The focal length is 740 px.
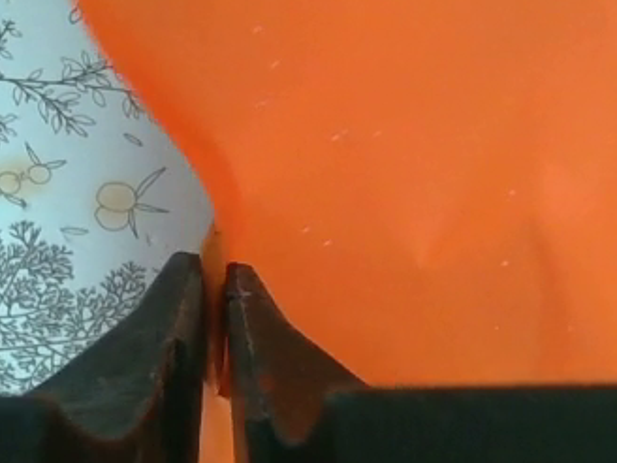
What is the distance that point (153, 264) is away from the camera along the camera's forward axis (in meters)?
0.216

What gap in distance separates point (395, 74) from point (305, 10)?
1.14 inches

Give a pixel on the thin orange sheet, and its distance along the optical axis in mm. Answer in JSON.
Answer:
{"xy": [459, 10], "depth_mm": 189}

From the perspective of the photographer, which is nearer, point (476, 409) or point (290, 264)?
point (476, 409)

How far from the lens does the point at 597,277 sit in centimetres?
22.5

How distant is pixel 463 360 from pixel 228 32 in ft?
0.378

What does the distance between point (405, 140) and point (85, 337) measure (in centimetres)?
11.2

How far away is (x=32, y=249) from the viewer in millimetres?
207

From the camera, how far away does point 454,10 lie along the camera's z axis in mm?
189

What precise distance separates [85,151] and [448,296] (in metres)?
0.109

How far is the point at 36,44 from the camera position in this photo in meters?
0.183

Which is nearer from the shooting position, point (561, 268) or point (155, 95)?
point (155, 95)

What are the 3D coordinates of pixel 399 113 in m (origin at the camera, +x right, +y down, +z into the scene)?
(0.023, -0.031, 0.196)

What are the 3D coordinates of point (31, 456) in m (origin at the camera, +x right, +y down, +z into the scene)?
(-0.012, 0.010, 0.031)

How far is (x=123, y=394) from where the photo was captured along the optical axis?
0.079m

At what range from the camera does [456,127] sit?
20.1 cm

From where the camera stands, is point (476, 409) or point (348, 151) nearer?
point (476, 409)

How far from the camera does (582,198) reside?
21.7 cm
